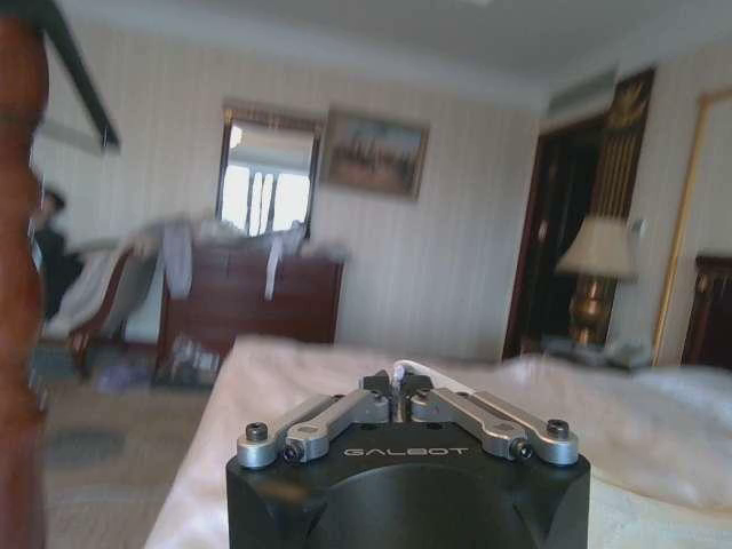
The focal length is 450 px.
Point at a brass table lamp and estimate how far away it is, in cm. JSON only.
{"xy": [598, 254], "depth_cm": 249.6}
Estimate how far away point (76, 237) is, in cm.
323.7
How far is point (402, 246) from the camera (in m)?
3.719
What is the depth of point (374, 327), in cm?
375.4
